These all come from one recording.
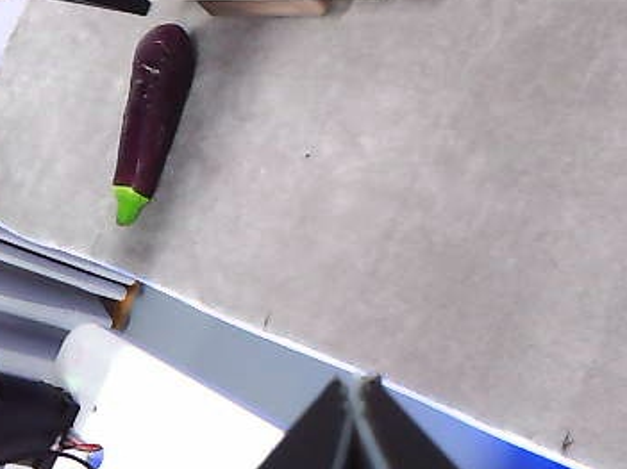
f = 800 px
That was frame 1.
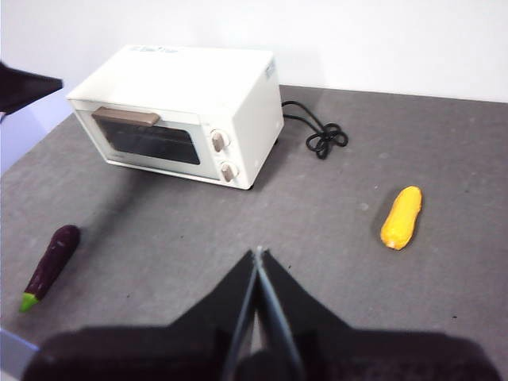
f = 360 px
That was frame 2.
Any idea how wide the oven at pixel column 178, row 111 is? Looks like 26.7 cm.
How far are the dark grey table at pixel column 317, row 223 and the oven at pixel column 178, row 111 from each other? Around 31.5 cm, point to point.
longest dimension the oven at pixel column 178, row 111 About 42.6 cm.
